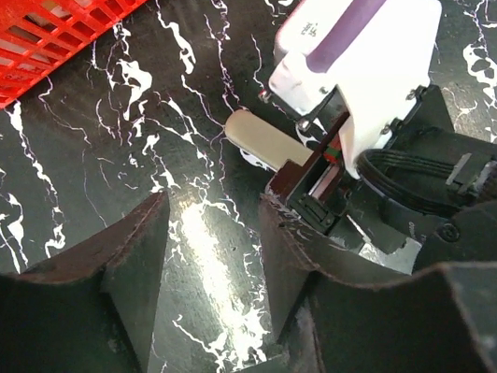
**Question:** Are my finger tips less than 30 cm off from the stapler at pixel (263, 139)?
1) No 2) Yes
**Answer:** 2

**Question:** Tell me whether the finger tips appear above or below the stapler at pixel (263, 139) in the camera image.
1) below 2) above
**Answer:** 1

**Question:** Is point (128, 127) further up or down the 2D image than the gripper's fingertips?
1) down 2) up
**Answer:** 2

